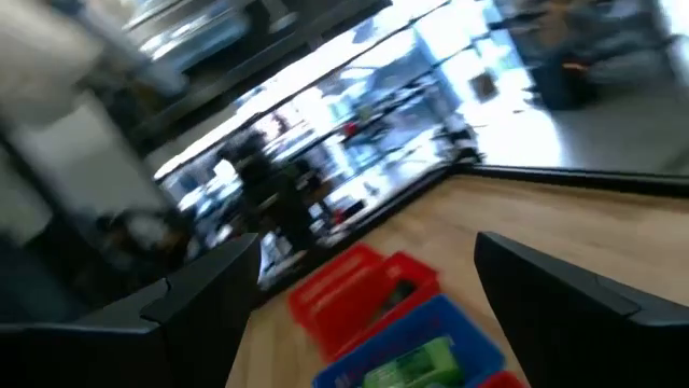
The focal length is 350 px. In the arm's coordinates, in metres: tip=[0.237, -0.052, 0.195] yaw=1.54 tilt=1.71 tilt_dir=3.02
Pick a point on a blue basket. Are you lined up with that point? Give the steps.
Blue basket: at (436, 319)
Spot straight below the gripper: below the image
Error right in the image ~ -0.019 m
Error up in the image ~ 0.210 m
Image right, in the arm's axes = (cos(yaw), sin(yaw)) = (cos(1.54), sin(1.54)) = (0.031, 1.000)
Image up, in the arm's axes = (-sin(yaw), cos(yaw)) = (-1.000, 0.031)
Move = error right * image right + error up * image up = -0.019 * (0.031, 1.000) + 0.210 * (-1.000, 0.031) = (-0.211, -0.012) m
Target = tip + move = (0.237, -0.052) + (-0.211, -0.012) = (0.026, -0.064) m
Length of the move = sqrt((-0.211)**2 + (-0.012)**2) = 0.211 m
Lined up (within 0.02 m)? 0.211 >= 0.02, so no
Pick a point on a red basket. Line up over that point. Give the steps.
Red basket: at (346, 323)
Spot straight below the gripper: below the image
Error right in the image ~ -0.131 m
Error up in the image ~ 0.311 m
Image right, in the arm's axes = (cos(yaw), sin(yaw)) = (cos(1.54), sin(1.54)) = (0.031, 1.000)
Image up, in the arm's axes = (-sin(yaw), cos(yaw)) = (-1.000, 0.031)
Move = error right * image right + error up * image up = -0.131 * (0.031, 1.000) + 0.311 * (-1.000, 0.031) = (-0.315, -0.121) m
Target = tip + move = (0.237, -0.052) + (-0.315, -0.121) = (-0.078, -0.173) m
Length of the move = sqrt((-0.315)**2 + (-0.121)**2) = 0.337 m
Lined up before the move (within 0.02 m)? 0.337 >= 0.02, so no
